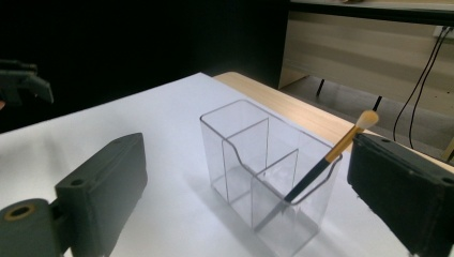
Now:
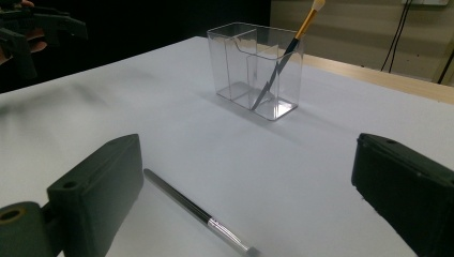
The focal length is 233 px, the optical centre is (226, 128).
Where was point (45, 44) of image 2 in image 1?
[3, 103]
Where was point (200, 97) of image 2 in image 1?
[189, 189]
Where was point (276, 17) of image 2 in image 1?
[292, 37]
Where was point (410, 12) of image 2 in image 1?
[444, 46]
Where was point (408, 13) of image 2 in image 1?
[441, 47]
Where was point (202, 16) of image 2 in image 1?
[212, 38]
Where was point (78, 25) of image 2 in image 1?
[39, 86]
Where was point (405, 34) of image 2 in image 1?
[436, 69]
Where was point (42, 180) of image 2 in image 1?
out of view
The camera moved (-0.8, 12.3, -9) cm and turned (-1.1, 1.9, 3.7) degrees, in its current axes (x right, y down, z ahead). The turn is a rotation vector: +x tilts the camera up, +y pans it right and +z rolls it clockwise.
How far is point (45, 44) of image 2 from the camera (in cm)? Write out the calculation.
Match in image 1: (3, 103)
Lens distortion: small
With the camera's turn undone = (3, 103) rotated by (1.1, -1.9, -3.7) degrees = (-14, 113)
Disparity in y = 113 - 44 = 69 px
Pixels from centre = 113 - 128 = -15 px
Depth = (focal length · move down - pixels from centre · move ahead) / disparity = (233 · 12.3 - (-15) · (-9)) / 69 = (2865.9 - 135) / 69 = 2730.9 / 69 = 39.6 cm
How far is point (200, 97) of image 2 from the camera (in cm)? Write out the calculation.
Match in image 1: (189, 189)
Lens distortion: small
With the camera's turn undone = (189, 189) rotated by (1.1, -1.9, -3.7) degrees = (185, 187)
Disparity in y = 187 - 97 = 90 px
Pixels from centre = 187 - 128 = 59 px
Depth = (focal length · move down - pixels from centre · move ahead) / disparity = (233 · 12.3 - 59 · (-9)) / 90 = (2865.9 - (-531)) / 90 = 3396.9 / 90 = 37.7 cm
